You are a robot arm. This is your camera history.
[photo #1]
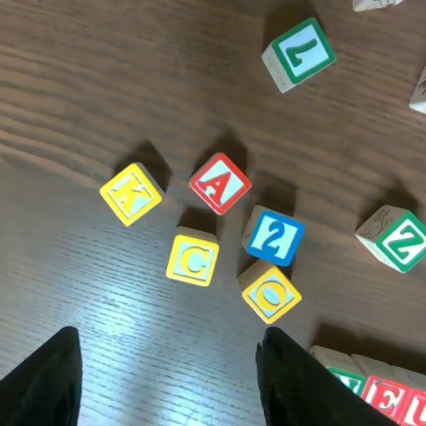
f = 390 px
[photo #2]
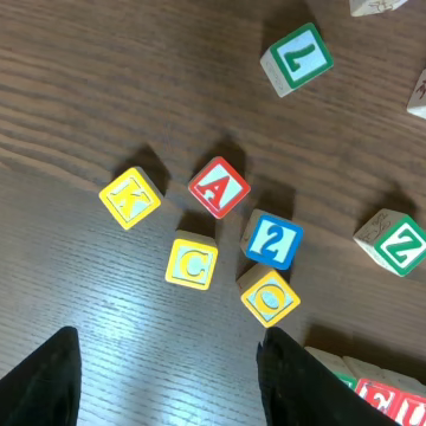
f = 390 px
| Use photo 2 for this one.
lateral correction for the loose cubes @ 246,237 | right by 5.5 centimeters |
